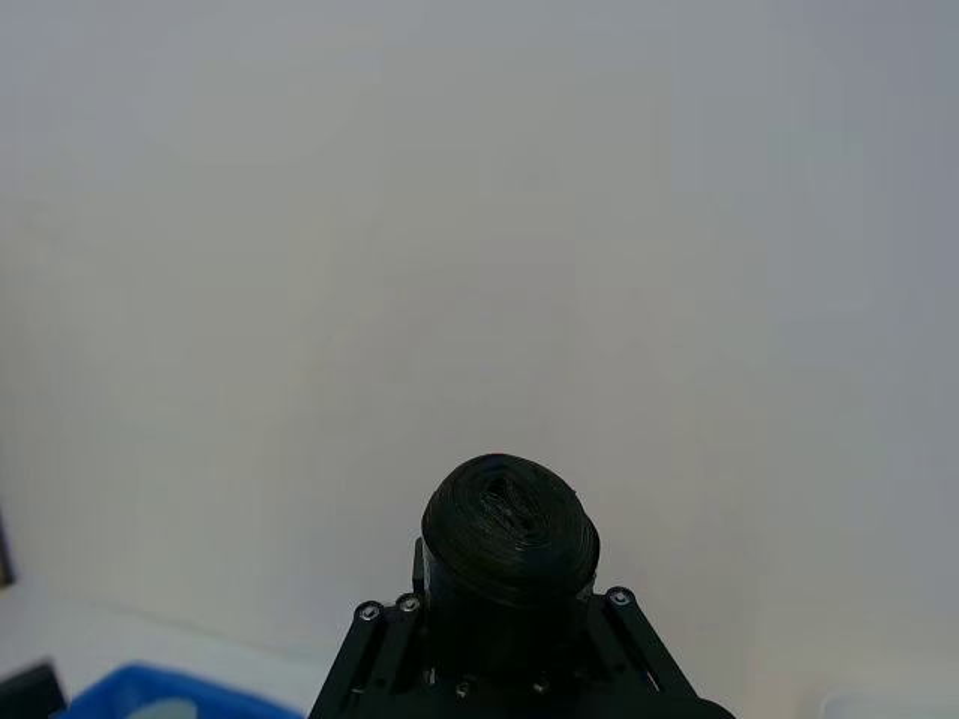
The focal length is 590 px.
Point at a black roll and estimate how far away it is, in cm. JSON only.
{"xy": [511, 539], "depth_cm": 11.5}
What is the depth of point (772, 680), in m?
0.37
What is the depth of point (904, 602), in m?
0.33
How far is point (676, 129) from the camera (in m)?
0.34
